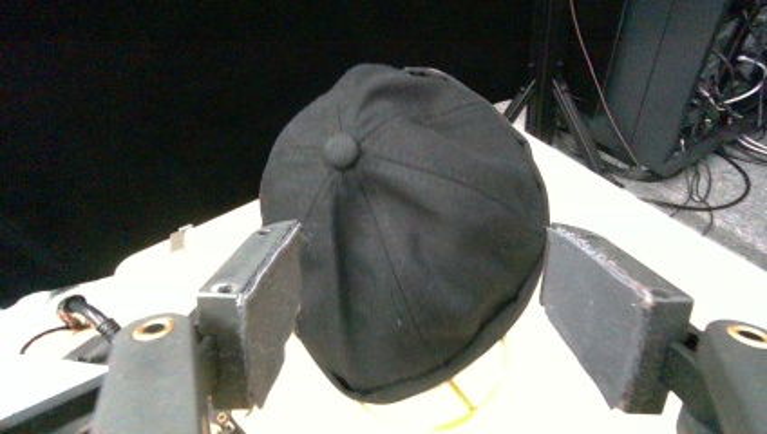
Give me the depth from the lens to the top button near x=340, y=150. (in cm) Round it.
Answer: roughly 17cm
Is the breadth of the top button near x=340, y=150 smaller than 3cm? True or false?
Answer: true
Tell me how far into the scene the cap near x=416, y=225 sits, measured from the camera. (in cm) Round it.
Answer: roughly 18cm
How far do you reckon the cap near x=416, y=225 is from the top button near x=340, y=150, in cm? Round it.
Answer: roughly 5cm
